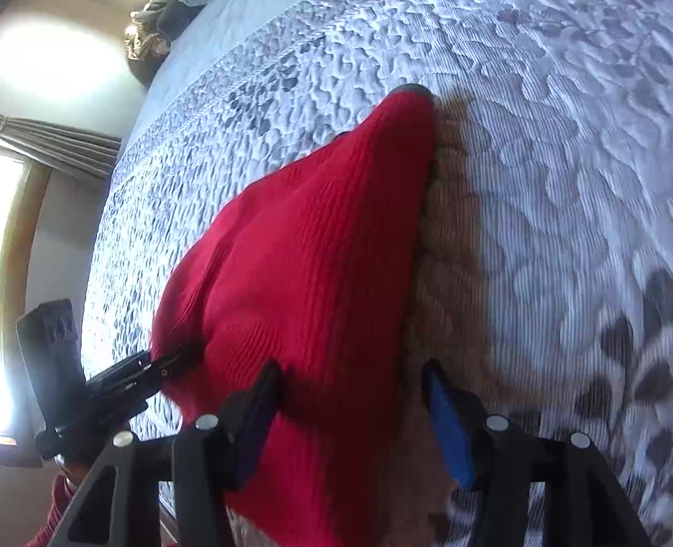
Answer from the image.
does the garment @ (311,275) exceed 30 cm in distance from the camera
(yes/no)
No.
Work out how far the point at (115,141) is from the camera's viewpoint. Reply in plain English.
Relative to the camera, the point at (115,141) sits at a depth of 108.8 cm.
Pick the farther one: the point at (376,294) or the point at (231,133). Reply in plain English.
Seen from the camera, of the point at (376,294) and the point at (231,133) the further one is the point at (231,133).
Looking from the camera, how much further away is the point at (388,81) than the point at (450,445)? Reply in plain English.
Relative to the point at (450,445), the point at (388,81) is further back by 11.5 cm.
